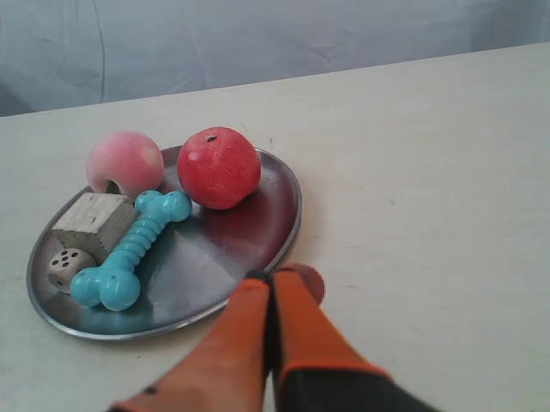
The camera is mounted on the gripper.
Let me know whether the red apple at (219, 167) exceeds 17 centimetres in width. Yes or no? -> no
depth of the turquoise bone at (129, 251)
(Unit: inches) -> About 14.6 inches from the camera.
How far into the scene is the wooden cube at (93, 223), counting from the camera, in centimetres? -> Roughly 37.0 centimetres.
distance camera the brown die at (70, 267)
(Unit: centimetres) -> 36.1 centimetres, roughly.
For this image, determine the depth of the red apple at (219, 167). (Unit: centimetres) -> It's 38.8 centimetres away.
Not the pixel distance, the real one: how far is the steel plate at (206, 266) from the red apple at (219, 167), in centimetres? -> I'd say 9.0 centimetres.
